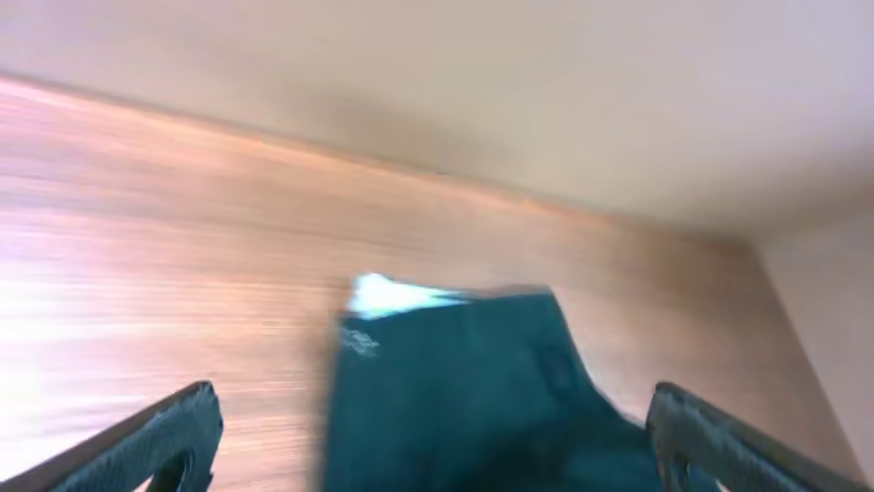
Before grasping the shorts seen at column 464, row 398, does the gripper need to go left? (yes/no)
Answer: No.
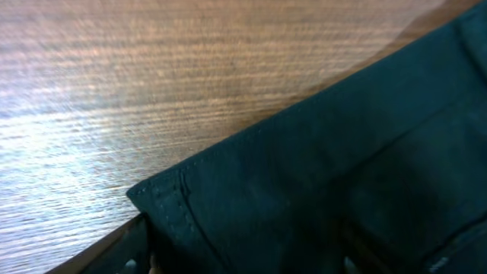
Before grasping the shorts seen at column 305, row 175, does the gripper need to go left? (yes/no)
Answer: No.
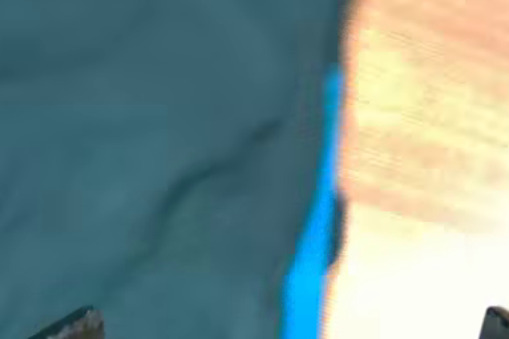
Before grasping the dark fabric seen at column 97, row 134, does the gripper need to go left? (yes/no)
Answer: Yes.
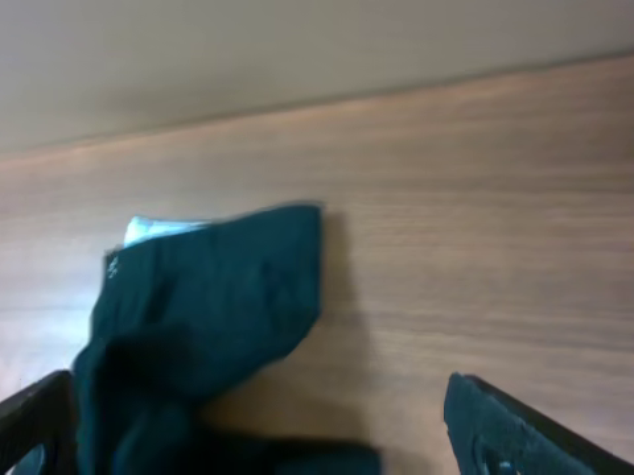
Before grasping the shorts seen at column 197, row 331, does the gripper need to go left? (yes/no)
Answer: Yes.
